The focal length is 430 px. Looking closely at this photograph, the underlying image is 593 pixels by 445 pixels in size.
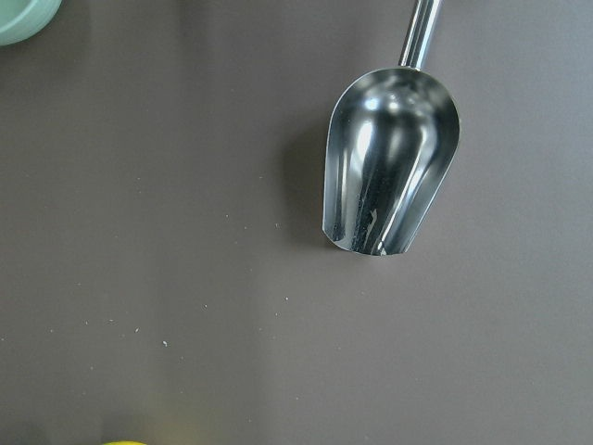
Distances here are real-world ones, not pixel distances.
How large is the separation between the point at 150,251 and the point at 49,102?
0.515ft

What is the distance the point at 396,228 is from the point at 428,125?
0.274 feet

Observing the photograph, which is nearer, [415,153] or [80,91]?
[415,153]

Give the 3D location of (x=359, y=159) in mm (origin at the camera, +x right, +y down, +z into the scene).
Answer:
(49, -49, 340)

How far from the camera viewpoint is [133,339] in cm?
37.4

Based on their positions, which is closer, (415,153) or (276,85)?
(415,153)

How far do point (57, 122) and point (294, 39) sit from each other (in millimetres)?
217

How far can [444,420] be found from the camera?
36.4 centimetres

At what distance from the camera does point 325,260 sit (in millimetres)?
365

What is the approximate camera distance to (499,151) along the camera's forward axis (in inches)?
14.04

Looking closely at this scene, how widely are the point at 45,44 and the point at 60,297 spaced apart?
8.67 inches

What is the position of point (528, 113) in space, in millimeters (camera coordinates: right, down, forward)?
(191, -89, 355)

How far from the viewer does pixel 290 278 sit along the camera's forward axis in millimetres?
367

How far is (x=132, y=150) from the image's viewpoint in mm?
370

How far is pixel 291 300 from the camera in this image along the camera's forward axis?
14.45 inches

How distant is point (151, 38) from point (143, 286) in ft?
0.699

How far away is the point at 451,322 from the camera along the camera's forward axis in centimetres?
36.2

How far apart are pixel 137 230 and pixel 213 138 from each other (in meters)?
0.103

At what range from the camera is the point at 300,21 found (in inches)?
14.21

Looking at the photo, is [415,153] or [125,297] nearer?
[415,153]

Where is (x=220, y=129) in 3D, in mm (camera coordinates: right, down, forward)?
(-65, -78, 366)
